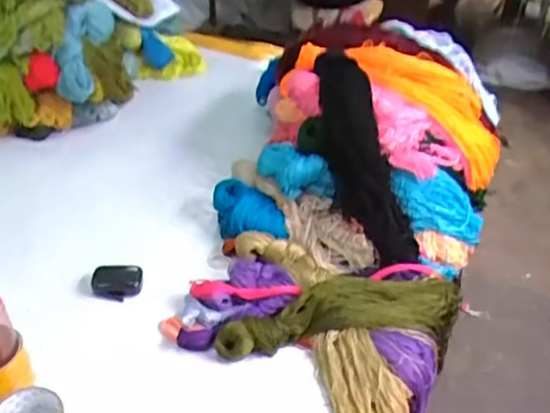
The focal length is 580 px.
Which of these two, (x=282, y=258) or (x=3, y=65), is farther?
(x=3, y=65)

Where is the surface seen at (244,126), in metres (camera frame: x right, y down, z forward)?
(-0.071, -0.189, 1.358)

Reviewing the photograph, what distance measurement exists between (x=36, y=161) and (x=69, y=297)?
12.96 inches

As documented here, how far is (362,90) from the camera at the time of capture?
100.7 cm

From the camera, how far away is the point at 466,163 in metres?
1.05

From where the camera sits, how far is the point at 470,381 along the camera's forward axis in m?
1.58

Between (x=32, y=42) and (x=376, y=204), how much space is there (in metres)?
0.80

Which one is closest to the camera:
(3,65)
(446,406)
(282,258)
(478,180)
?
(282,258)

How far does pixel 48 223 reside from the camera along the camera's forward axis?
103.1 cm

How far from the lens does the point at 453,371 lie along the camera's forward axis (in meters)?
1.58

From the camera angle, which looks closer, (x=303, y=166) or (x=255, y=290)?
(x=255, y=290)

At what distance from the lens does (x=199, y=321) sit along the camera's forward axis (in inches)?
34.47

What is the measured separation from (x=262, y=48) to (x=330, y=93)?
0.89 meters

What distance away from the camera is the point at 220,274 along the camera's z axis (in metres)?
0.95

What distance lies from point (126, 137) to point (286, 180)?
0.47 metres

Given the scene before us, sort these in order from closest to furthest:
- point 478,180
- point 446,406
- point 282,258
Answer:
1. point 282,258
2. point 478,180
3. point 446,406

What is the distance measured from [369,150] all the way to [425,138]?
0.12 meters

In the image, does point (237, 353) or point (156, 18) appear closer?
point (237, 353)

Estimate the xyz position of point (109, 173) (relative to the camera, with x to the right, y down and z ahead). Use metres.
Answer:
(-0.329, -0.065, 1.147)

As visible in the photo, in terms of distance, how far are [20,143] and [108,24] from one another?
14.83 inches

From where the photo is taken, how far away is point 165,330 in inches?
34.05

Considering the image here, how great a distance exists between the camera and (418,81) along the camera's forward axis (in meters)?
1.11

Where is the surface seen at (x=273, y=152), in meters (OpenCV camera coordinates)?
(-0.002, -0.096, 1.019)
